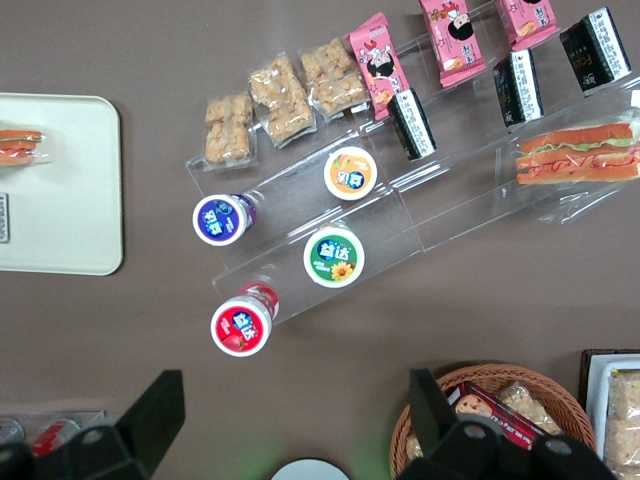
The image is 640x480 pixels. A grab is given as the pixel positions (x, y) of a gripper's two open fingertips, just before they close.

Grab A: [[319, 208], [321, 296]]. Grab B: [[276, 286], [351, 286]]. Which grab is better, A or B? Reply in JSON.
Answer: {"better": "A", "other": "slips"}

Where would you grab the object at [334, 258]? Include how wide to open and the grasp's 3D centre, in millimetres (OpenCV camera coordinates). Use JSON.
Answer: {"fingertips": [[296, 250], [372, 255]], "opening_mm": 74, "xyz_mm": [10, 12, 376]}

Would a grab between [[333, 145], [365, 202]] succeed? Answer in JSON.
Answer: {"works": false, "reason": "blocked"}

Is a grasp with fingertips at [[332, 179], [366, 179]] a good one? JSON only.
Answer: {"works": false, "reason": "too_narrow"}

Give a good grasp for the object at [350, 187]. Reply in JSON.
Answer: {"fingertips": [[322, 154], [377, 194]]}

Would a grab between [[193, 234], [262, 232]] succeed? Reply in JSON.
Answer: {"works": true}

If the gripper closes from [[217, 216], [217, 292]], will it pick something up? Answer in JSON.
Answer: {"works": false, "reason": "finger_hits_object"}

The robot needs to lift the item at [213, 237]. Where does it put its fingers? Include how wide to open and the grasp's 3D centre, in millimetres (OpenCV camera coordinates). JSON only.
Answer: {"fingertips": [[217, 186], [235, 250]], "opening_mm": 74, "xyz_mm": [-111, -25, 437]}

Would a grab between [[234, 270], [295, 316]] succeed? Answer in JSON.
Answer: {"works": false, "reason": "slips"}

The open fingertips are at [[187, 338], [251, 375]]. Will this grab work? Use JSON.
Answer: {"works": false, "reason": "misses"}

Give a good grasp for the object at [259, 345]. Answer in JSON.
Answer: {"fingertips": [[216, 295], [278, 339]]}

